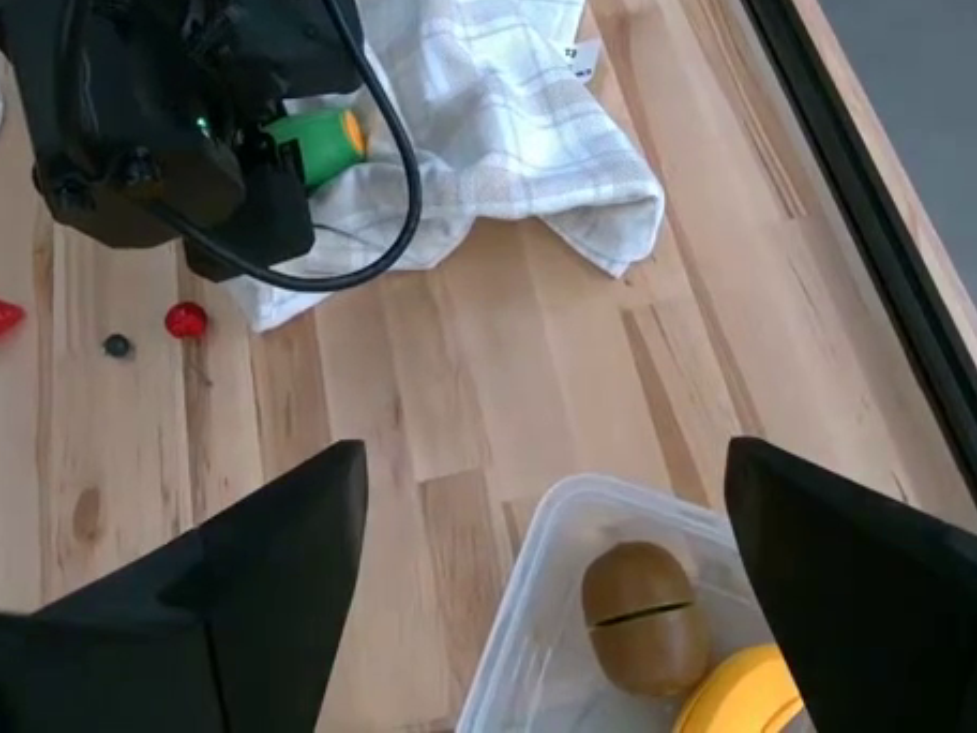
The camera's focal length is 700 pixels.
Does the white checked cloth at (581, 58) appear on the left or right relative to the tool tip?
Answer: right
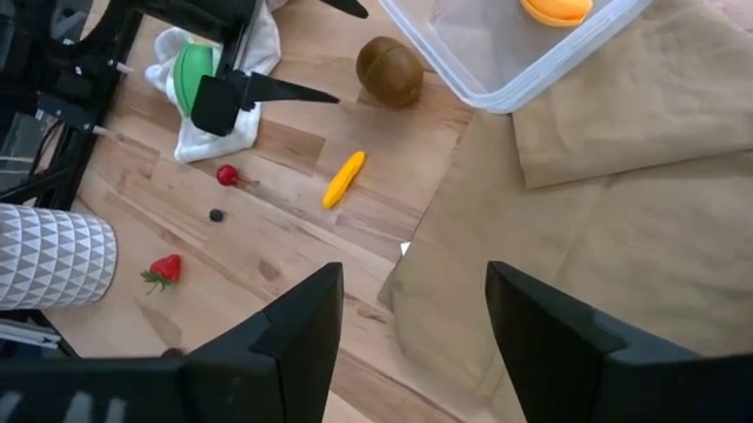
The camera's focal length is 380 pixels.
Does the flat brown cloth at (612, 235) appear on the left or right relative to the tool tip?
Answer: right
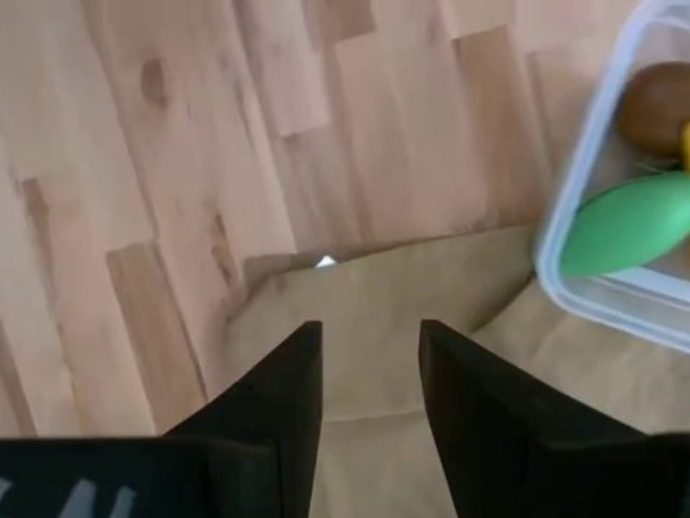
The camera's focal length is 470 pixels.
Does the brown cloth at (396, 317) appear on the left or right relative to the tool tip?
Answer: right
